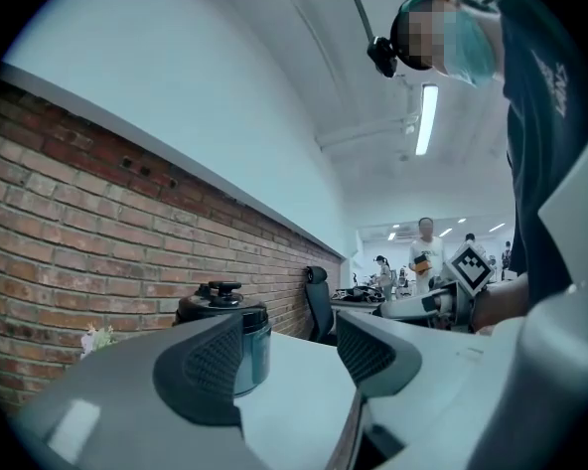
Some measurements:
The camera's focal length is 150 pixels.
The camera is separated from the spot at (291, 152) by 1.13 meters.
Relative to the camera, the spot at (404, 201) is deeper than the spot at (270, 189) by 1.73 meters.
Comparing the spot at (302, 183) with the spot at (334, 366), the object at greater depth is the spot at (302, 183).
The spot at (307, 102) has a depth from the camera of 1.62 meters.
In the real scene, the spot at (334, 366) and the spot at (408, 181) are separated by 3.51 meters, point to point.
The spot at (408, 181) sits 2.59 meters from the camera.
